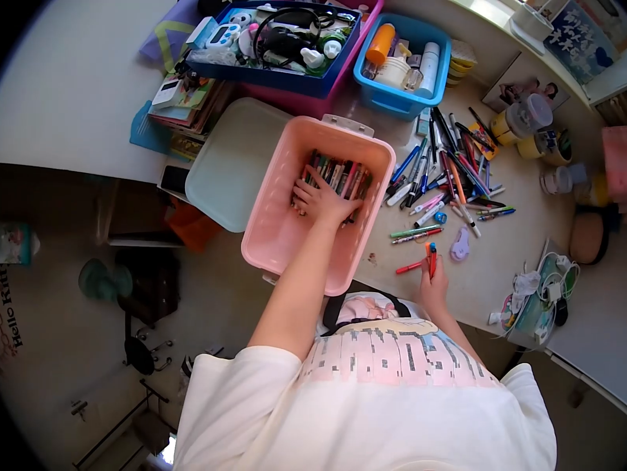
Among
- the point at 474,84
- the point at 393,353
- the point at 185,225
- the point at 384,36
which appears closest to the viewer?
the point at 393,353

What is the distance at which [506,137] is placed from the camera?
469 mm

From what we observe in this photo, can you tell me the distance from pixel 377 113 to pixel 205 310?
152.4cm

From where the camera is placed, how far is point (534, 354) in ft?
3.04

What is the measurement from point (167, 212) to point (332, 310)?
109.9cm

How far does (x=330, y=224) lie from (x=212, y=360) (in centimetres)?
31.1

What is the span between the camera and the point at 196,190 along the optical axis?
56.9 cm

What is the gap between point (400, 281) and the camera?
597 millimetres

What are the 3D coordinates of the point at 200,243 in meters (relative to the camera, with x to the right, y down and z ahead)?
(-0.628, 0.043, 1.233)

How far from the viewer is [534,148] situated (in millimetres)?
435

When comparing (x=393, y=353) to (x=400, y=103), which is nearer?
(x=393, y=353)

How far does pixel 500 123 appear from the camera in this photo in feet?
1.52

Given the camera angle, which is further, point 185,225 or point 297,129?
point 185,225

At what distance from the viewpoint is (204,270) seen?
1.43m

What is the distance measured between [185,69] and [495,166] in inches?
35.17

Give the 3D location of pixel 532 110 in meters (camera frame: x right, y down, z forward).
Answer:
(0.507, -0.302, 0.328)

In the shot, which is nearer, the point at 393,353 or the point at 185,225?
the point at 393,353

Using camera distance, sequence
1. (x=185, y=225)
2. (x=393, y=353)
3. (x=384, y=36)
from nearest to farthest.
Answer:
1. (x=393, y=353)
2. (x=384, y=36)
3. (x=185, y=225)

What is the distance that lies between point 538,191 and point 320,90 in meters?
0.73

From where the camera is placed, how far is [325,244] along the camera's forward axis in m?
0.42

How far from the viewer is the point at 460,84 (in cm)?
52.2

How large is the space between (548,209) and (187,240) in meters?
1.62

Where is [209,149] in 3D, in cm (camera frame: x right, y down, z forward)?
(-27.6, -22.5, 56.4)
